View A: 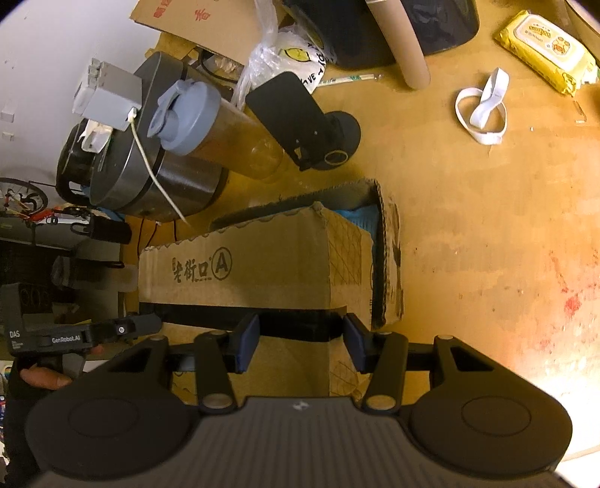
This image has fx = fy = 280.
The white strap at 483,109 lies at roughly 0.22 meters from the camera.
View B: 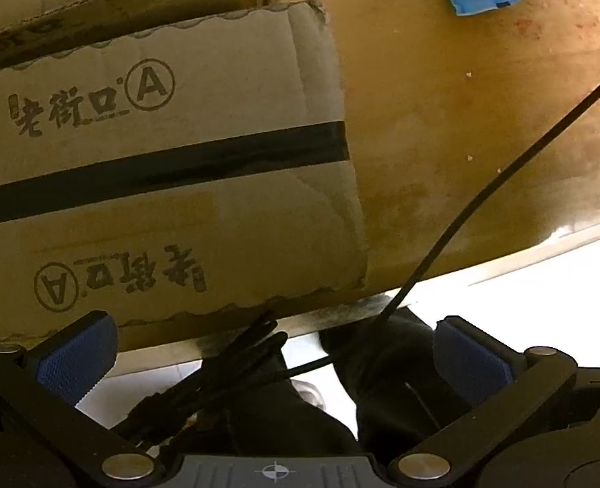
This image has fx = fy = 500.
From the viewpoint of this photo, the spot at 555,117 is 0.31 meters away.
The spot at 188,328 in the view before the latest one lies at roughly 0.18 meters from the camera.
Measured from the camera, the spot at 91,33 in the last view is 0.24 meters away.
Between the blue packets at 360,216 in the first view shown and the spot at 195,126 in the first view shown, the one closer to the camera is the spot at 195,126 in the first view shown.
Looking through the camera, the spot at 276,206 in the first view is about 0.30 meters away.
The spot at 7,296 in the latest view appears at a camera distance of 0.21 meters.
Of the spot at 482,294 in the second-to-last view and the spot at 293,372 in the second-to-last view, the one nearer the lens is the spot at 293,372 in the second-to-last view.
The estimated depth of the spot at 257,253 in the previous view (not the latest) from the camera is 0.15 meters.
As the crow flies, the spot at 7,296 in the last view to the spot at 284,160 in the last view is 0.14 meters.
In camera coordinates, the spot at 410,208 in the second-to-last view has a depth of 0.29 meters.
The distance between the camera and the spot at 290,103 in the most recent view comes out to 0.21 meters.
